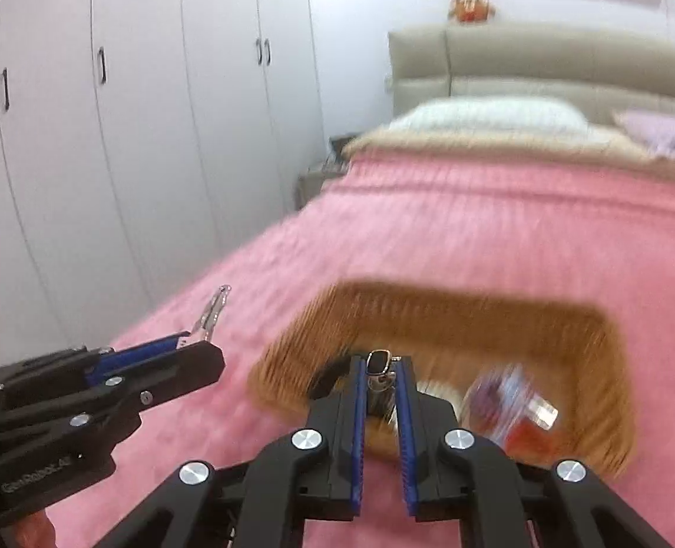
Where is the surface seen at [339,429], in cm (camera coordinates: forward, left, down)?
(9.1, 0.0, 4.2)

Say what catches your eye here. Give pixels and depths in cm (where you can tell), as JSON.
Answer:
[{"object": "basket", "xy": [607, 371], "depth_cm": 21.8}, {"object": "nightstand", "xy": [318, 183]}]

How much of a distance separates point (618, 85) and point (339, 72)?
4.824ft

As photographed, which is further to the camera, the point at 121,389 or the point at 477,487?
the point at 121,389

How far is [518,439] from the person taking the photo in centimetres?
22.5

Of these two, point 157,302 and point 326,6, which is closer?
point 157,302

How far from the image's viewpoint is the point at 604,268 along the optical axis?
44.3cm

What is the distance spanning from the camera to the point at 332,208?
34.34 inches

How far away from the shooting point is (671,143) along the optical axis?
696 millimetres

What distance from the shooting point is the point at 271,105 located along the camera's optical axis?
1636 millimetres

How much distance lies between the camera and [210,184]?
4.591 feet

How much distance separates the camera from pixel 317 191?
1829 mm

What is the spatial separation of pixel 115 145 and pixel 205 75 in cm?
50.2

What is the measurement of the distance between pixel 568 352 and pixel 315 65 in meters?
2.09

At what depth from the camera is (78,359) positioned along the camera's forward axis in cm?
15.1

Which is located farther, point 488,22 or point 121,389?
point 488,22

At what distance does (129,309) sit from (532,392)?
4.098 feet

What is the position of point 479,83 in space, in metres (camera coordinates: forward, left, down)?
(1.367, -0.607, -0.856)
